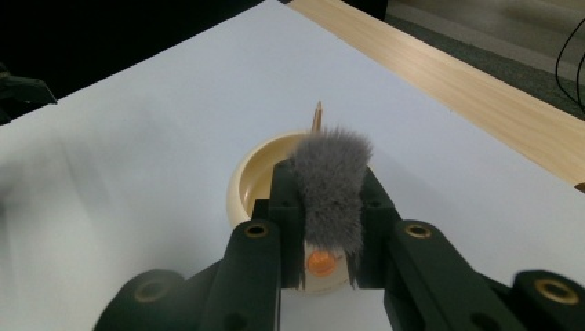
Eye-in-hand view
> How far does the cream ribbed cup located at (255, 181) lie from the point of view of this shot?
22.0 cm
> How far does the grey bristles located at (333, 182) lie from the point of view of this shot?
8.0 cm
> How far does the spot at (271, 91) lie from the point of view of this shot?
39.8 cm
> How far does the spot at (440, 191) lie from the point of view of this shot?
28.1 cm
> How far does the spot at (460, 126) lie from the point of view of this shot?
32.1 cm
